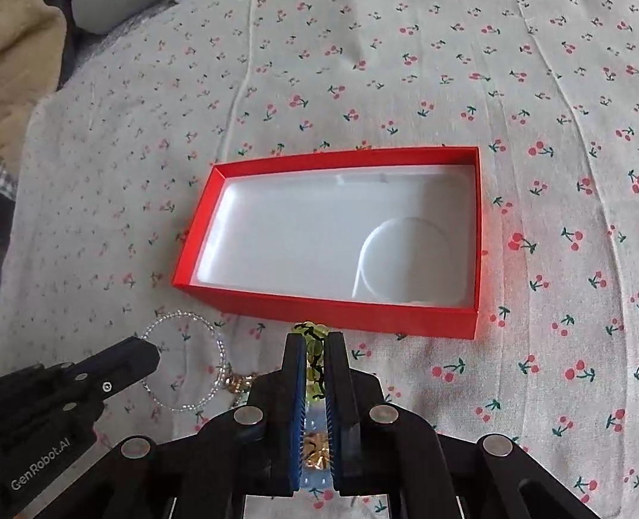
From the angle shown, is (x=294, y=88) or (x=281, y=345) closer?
(x=281, y=345)

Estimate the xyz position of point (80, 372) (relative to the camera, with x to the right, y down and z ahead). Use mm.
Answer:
(-115, 55, 143)

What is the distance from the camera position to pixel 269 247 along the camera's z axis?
0.732ft

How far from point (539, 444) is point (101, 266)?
1.258 feet

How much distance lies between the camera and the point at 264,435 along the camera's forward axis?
7.2 cm

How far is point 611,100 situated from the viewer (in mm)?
200

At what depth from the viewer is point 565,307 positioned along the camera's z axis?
0.174 metres

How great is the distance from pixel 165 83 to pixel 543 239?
436 mm

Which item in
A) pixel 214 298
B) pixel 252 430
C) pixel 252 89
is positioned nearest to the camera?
pixel 252 430

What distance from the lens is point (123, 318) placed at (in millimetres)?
281

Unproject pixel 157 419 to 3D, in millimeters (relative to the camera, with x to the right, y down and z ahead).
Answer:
(-121, 121, 237)

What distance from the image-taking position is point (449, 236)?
0.181 m

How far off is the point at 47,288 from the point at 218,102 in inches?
11.82

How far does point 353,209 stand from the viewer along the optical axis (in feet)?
0.694

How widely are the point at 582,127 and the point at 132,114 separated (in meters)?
0.487

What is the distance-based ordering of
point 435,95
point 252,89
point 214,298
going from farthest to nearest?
point 252,89, point 435,95, point 214,298

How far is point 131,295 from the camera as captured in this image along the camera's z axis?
287 mm

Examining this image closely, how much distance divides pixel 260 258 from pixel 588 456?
0.228 m

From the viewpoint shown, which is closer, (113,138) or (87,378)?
(87,378)

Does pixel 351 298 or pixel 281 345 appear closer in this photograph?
pixel 351 298

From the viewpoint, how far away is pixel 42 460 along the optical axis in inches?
3.25

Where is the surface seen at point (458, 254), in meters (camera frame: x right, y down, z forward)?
(0.070, -0.002, 0.175)

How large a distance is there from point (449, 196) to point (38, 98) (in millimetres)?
877
